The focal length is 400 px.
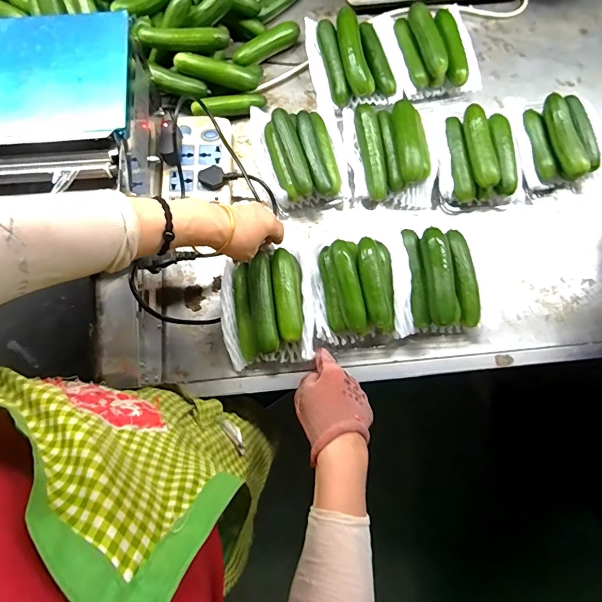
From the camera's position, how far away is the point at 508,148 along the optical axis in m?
0.581

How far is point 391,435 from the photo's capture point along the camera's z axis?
1.818m

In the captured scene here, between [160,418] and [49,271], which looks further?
[160,418]

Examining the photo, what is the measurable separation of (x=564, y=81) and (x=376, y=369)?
1.957 feet

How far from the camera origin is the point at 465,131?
57.6 centimetres

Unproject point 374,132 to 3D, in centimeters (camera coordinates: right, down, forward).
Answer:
(10.7, -24.8, 57.5)

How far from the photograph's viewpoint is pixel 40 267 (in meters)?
0.294

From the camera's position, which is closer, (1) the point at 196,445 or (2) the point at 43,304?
(1) the point at 196,445

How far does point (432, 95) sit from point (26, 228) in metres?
0.621

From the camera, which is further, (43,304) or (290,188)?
(290,188)

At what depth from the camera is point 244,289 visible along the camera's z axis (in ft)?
1.715

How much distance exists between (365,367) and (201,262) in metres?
0.273

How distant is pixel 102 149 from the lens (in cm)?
41.4

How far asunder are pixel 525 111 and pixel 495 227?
0.187 metres

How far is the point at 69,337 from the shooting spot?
43.6 cm

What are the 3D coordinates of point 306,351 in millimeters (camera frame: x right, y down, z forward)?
(7, 64, 517)

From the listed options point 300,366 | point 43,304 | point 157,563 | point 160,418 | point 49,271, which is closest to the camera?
point 157,563

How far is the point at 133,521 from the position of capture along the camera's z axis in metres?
0.226

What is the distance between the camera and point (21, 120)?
418 millimetres

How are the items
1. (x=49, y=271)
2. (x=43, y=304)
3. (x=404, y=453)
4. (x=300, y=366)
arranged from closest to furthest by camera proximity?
1. (x=49, y=271)
2. (x=43, y=304)
3. (x=300, y=366)
4. (x=404, y=453)

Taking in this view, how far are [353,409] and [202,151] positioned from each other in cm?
41.6

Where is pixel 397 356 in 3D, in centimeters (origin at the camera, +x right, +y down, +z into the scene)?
(13.2, 7.5, 56.2)

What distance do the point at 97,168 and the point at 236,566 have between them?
0.461 m
